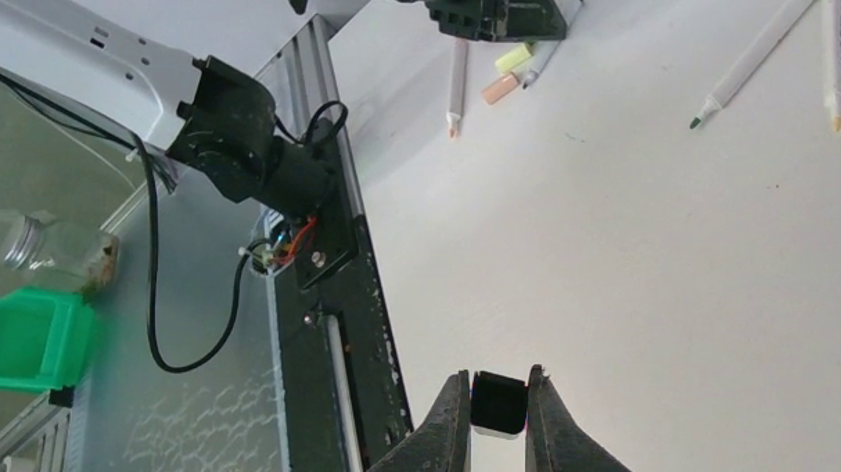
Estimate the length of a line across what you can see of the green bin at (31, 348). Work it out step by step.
Actual span ≈ 12.7 cm
Edges: (26, 390), (40, 290)
Span in pixels = √((40 − 26)² + (390 − 290)²) = 101 px
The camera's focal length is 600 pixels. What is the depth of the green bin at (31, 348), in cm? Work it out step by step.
Depth = focal length × actual span ÷ span in pixels = 600 × 12.7 ÷ 101 = 75.4 cm
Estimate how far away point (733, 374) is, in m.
0.309
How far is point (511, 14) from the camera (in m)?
0.429
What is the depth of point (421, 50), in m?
0.580
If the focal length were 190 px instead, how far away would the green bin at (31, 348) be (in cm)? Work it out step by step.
Depth = focal length × actual span ÷ span in pixels = 190 × 12.7 ÷ 101 = 23.9 cm
